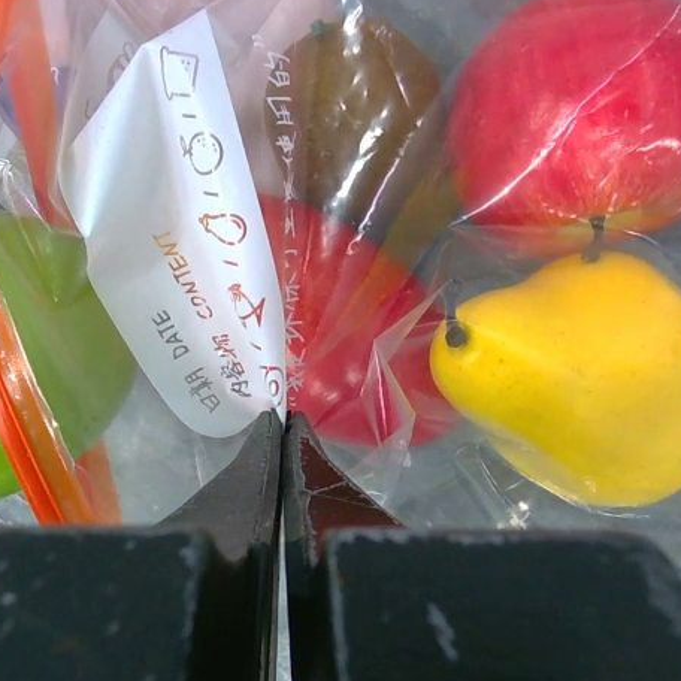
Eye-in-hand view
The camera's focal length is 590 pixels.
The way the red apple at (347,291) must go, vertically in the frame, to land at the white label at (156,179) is up.
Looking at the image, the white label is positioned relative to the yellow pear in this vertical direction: up.
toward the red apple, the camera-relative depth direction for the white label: farther
